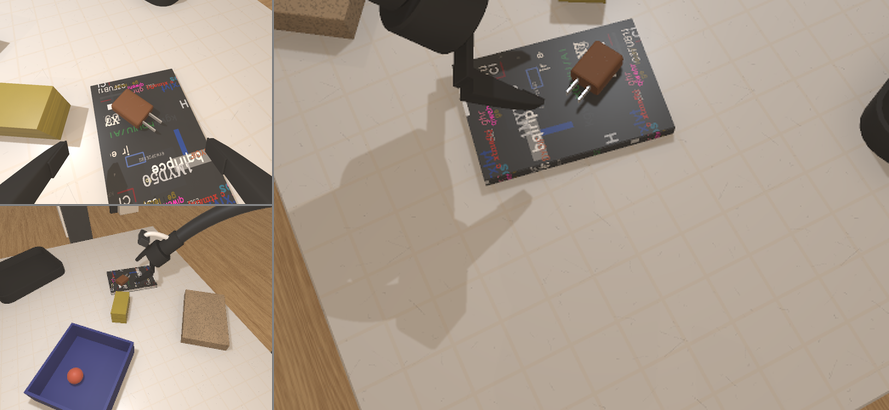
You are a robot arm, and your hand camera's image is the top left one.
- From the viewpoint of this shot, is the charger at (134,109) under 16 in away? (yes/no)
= Yes.
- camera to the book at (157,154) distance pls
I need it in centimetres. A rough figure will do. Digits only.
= 16
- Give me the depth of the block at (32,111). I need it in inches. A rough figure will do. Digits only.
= 6
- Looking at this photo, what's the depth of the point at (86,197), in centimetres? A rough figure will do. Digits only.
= 15
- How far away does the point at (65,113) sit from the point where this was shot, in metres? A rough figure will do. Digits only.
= 0.18
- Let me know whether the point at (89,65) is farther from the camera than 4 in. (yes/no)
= Yes.
